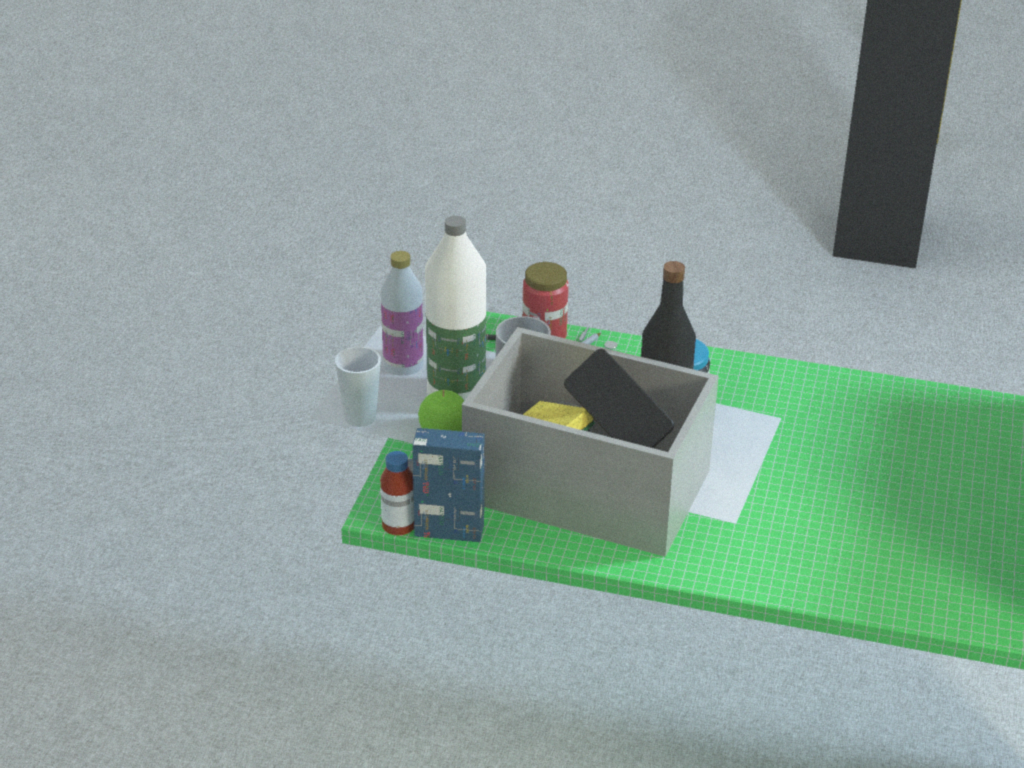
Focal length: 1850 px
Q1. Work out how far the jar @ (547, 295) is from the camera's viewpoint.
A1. Around 2.84 metres

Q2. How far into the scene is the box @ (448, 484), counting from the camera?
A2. Around 2.48 metres

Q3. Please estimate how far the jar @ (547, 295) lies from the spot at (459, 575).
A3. Around 1.00 metres

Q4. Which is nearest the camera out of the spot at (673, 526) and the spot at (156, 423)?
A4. The spot at (673, 526)

